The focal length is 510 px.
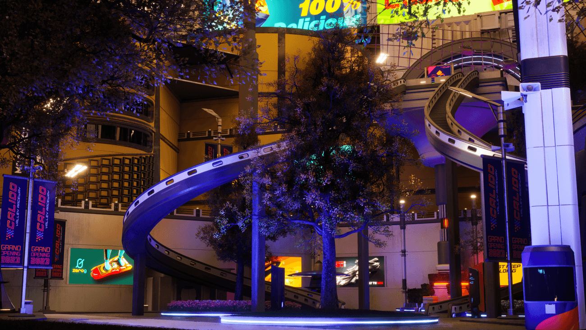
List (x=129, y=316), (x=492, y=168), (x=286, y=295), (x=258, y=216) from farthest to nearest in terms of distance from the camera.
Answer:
(x=286, y=295)
(x=129, y=316)
(x=258, y=216)
(x=492, y=168)

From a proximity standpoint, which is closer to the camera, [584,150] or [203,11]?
[203,11]

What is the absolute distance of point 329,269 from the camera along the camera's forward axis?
1566 cm

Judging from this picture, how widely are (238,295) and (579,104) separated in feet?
61.0

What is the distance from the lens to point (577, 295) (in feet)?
28.9

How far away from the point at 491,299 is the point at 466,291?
11.7m

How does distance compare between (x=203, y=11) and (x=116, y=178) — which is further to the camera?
(x=116, y=178)

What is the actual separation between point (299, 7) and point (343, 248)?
21675mm

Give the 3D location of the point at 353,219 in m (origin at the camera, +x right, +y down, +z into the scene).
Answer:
(1.81, 1.61, 15.09)

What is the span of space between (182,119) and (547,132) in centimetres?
3800

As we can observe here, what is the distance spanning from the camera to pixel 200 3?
8523 mm

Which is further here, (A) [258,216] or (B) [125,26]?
(A) [258,216]

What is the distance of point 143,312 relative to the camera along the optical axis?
22828 millimetres

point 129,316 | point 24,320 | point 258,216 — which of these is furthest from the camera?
point 129,316

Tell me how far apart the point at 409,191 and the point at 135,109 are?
380 inches

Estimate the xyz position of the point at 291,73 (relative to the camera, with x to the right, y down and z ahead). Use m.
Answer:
(-0.04, -2.98, 16.47)

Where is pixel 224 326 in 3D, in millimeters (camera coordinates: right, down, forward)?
(-1639, 3874, 12133)

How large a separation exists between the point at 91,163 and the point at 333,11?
78.0 ft

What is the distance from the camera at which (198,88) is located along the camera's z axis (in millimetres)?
41938

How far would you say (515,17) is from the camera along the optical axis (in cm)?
1012

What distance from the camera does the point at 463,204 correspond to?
125 ft

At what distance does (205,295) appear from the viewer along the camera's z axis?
33.5 m

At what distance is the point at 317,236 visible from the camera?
62.6 ft
